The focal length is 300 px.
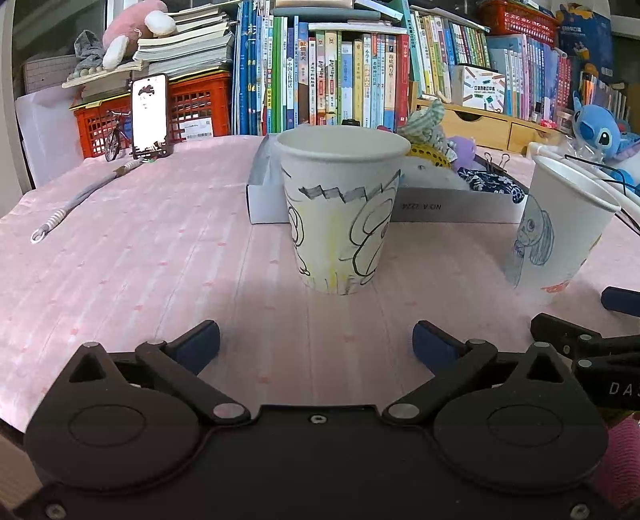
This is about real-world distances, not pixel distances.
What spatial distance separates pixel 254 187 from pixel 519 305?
0.714 ft

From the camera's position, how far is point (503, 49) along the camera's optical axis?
1.527 feet

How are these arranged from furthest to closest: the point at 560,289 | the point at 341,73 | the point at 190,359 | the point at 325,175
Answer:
1. the point at 341,73
2. the point at 560,289
3. the point at 325,175
4. the point at 190,359

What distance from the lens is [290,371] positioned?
13.6 centimetres

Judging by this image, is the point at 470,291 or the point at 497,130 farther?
the point at 497,130

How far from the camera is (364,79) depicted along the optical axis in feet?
1.792

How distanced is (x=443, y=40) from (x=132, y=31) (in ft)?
2.191

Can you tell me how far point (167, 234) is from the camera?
0.783ft

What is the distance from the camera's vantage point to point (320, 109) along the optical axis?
0.573m

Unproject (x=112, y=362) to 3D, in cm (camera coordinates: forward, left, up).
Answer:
(7.1, 6.3, -3.4)

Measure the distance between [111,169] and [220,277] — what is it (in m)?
0.431

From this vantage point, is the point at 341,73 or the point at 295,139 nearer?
the point at 295,139

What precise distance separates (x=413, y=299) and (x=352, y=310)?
0.041m

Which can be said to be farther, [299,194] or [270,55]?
[270,55]

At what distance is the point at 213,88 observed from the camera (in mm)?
475

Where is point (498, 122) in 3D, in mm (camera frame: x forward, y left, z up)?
(539, -406, 294)

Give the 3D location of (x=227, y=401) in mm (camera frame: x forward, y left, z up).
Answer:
(62, 22, -35)

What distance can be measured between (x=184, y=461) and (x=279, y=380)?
0.307 feet

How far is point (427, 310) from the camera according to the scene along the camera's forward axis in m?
0.170

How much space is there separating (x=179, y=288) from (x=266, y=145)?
265 mm

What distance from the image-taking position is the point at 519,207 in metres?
0.255

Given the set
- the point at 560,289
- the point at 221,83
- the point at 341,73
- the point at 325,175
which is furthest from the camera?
the point at 341,73

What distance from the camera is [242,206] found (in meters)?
0.282
